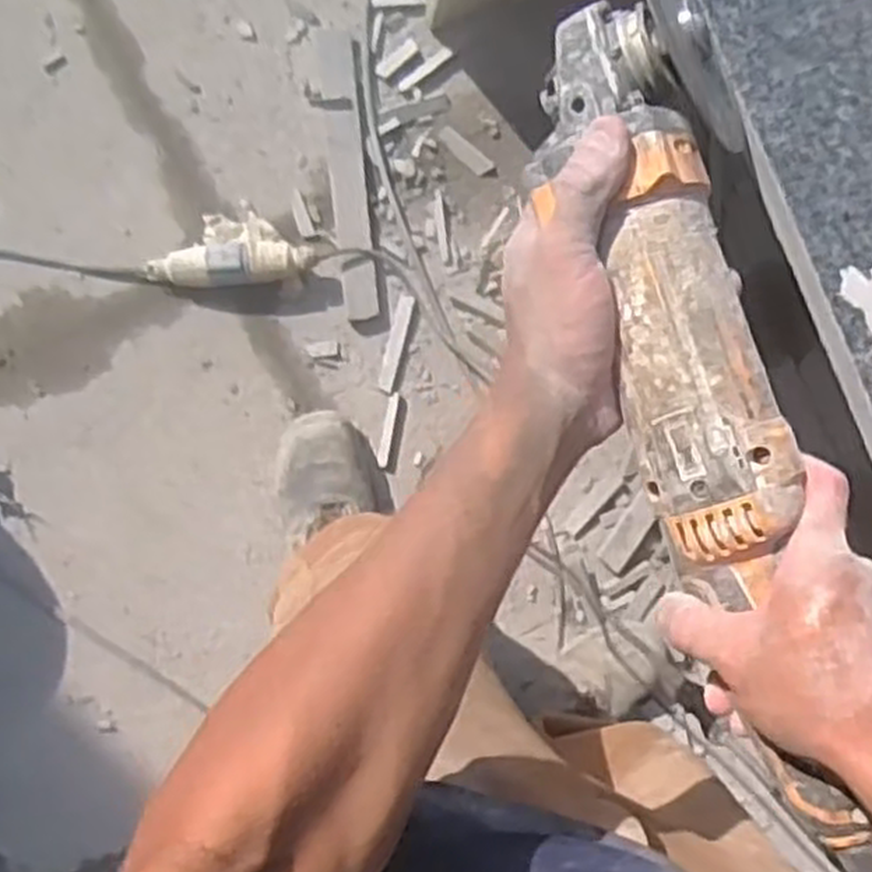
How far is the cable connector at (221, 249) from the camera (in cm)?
115.4
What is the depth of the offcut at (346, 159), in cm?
118.8
